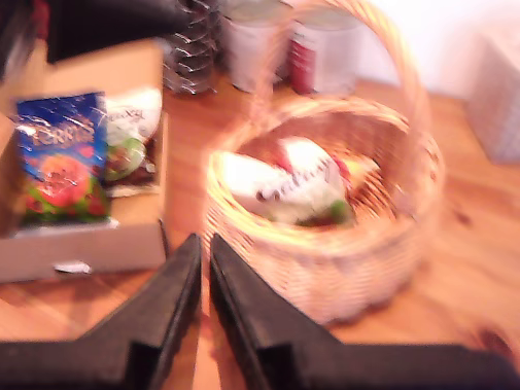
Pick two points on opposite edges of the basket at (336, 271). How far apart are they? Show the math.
Actual size ≈ 17.9 cm
Opposite edges: (248, 113), (436, 211)
Apparent size = √((436 − 248)² + (211 − 113)²) = 212 px
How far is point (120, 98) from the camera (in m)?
0.60
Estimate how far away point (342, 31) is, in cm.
63.9
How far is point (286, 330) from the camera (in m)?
0.08
